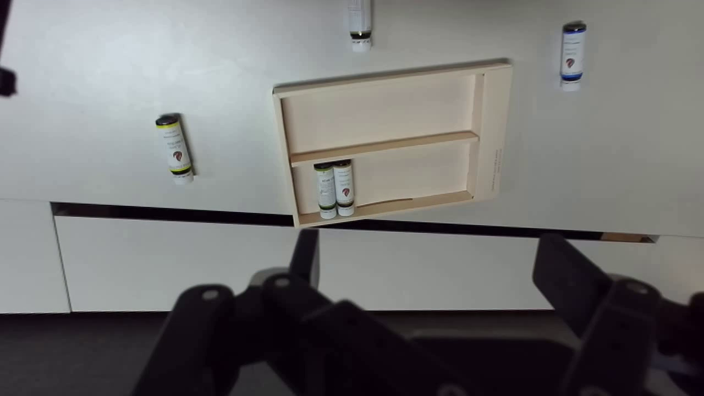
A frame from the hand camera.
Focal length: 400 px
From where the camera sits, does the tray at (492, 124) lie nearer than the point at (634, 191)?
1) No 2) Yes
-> 2) Yes
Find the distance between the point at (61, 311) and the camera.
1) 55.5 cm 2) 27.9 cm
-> 1) 55.5 cm
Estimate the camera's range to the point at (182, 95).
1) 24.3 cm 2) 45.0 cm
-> 2) 45.0 cm
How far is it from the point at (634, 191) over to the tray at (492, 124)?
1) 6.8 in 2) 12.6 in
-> 2) 12.6 in
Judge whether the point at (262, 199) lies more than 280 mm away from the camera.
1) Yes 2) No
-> 1) Yes
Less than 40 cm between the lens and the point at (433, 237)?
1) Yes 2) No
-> 2) No
